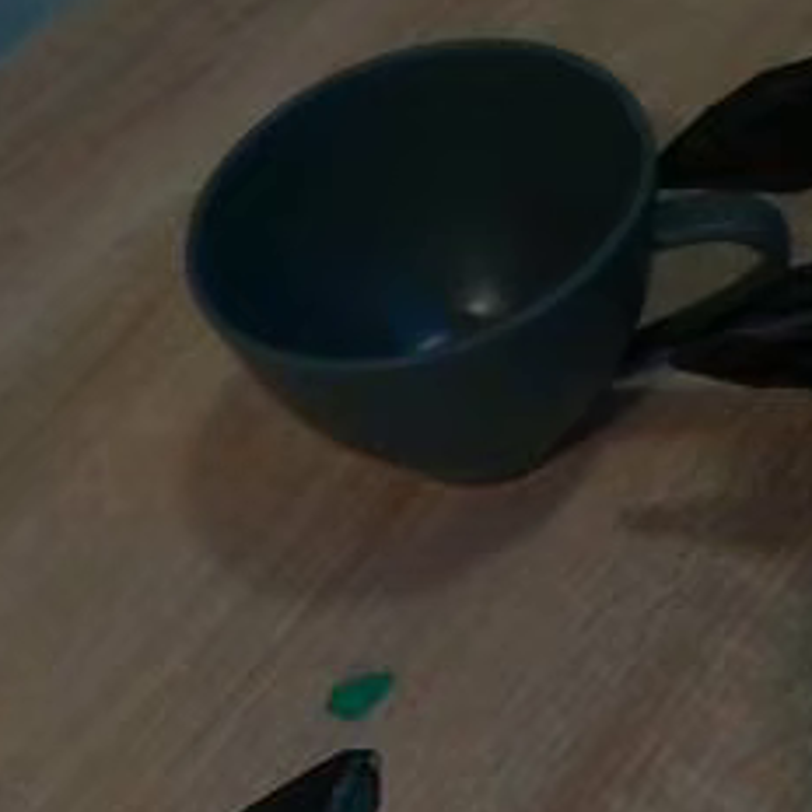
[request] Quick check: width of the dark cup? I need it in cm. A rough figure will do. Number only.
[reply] 9
